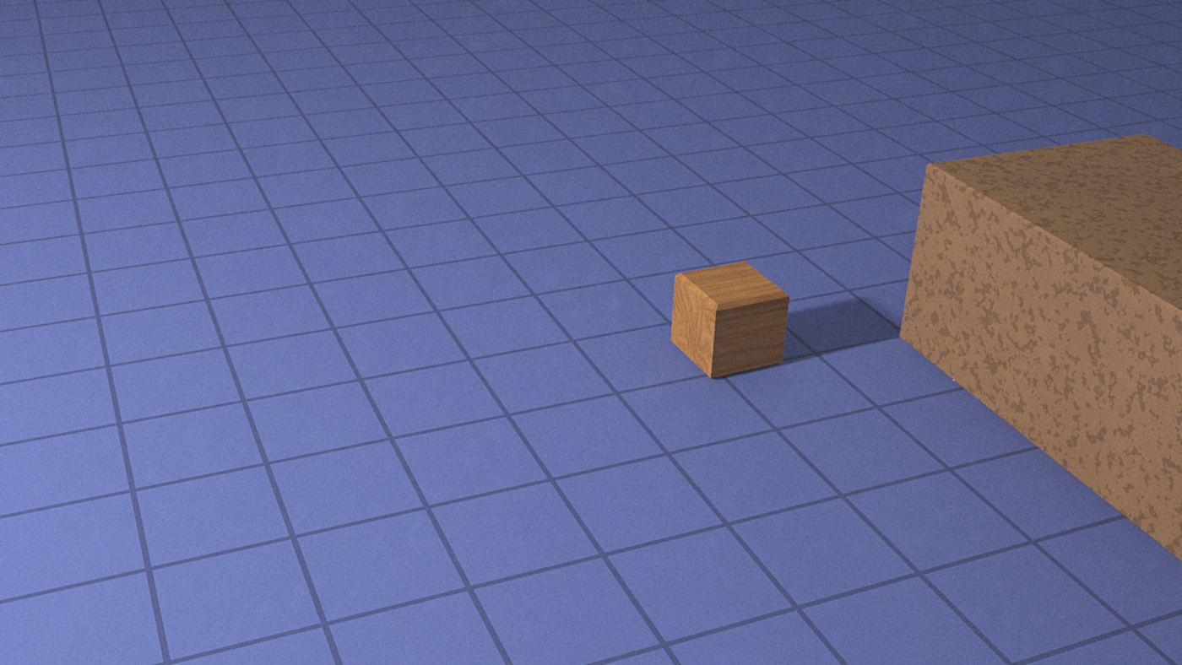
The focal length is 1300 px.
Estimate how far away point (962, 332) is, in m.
0.42
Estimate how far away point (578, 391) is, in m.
0.42
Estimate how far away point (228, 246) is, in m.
0.51
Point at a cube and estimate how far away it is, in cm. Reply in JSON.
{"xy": [729, 319], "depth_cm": 41.8}
